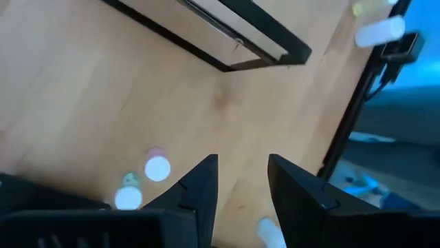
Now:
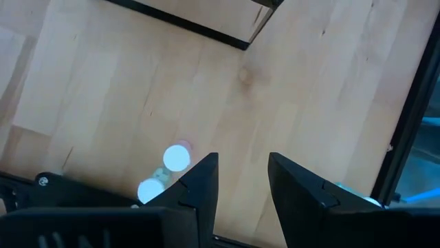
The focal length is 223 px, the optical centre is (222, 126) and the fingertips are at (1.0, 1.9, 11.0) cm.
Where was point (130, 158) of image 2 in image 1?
[98, 162]
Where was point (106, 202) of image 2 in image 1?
[68, 205]
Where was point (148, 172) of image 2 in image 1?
[117, 176]
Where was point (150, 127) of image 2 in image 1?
[124, 133]
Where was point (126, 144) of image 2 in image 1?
[96, 147]
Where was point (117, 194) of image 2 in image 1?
[84, 198]
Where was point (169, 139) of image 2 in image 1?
[142, 146]
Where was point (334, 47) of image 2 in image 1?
[294, 82]
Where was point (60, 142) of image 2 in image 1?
[17, 139]
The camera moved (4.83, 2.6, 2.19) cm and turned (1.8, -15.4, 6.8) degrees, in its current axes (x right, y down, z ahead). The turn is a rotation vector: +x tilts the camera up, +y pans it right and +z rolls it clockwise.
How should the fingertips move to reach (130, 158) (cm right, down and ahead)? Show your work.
Same point in image 1: (98, 162)
Lens distortion: small
With the camera's turn undone = (98, 162) rotated by (-1.8, 15.4, -6.8) degrees = (172, 175)
Shift in x = 172 - 130 = 42 px
Pixels from centre = 172 - 222 = -50 px
Depth = (focal length * move right - pixels from centre * move ahead) / shift = (223 * 4.83 - (-50) * 2.19) / 42 = (1077.09 - (-109.5)) / 42 = 1186.59 / 42 = 28.3 cm
Right of the camera = (x - centre x) * depth / focal length = (130 - 222) * 28.3 / 223 = -11.7 cm
Down from the camera = (y - centre y) * depth / focal length = (158 - 126) * 28.3 / 223 = 4.1 cm
From the fingertips = (right, down, depth) - fingertips = (-11.7, 4.1, 28.3) - (1.0, 1.9, 11.0) = (-12.7, 2.2, 17.3) cm
Between the fingers? no
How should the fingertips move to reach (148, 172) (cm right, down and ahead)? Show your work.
Same point in image 1: (117, 176)
Lens distortion: small
With the camera's turn undone = (117, 176) rotated by (-1.8, 15.4, -6.8) degrees = (189, 187)
Shift in x = 189 - 148 = 41 px
Pixels from centre = 189 - 222 = -33 px
Depth = (focal length * move right - pixels from centre * move ahead) / shift = (223 * 4.83 - (-33) * 2.19) / 41 = (1077.09 - (-72.27)) / 41 = 1149.36 / 41 = 28.0 cm
Right of the camera = (x - centre x) * depth / focal length = (148 - 222) * 28.0 / 223 = -9.3 cm
Down from the camera = (y - centre y) * depth / focal length = (172 - 126) * 28.0 / 223 = 5.8 cm
From the fingertips = (right, down, depth) - fingertips = (-9.3, 5.8, 28.0) - (1.0, 1.9, 11.0) = (-10.3, 3.9, 17.0) cm
Between the fingers? no
